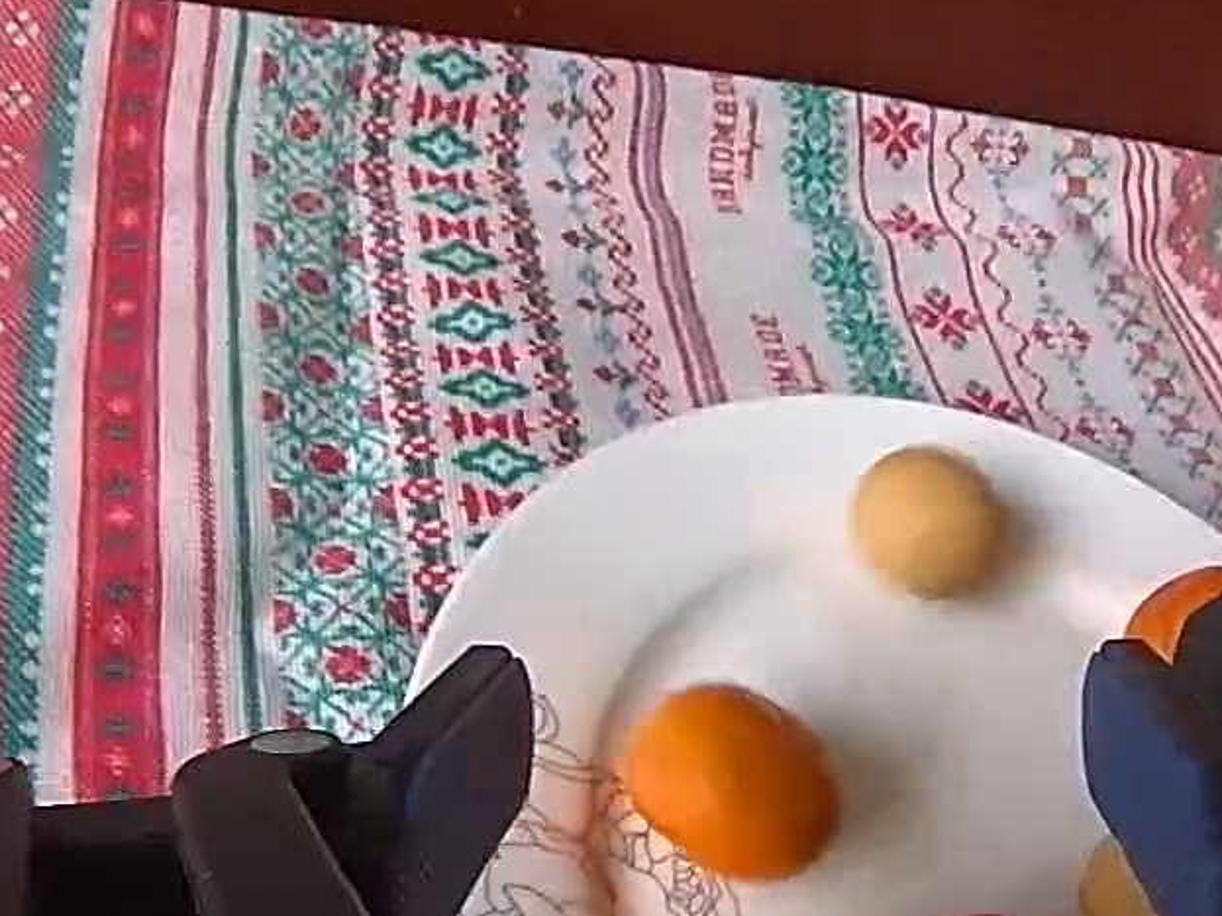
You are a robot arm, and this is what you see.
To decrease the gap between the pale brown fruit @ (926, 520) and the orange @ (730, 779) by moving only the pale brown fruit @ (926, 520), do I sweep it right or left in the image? left
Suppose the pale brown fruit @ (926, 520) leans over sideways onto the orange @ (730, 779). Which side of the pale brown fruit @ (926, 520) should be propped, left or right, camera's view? left
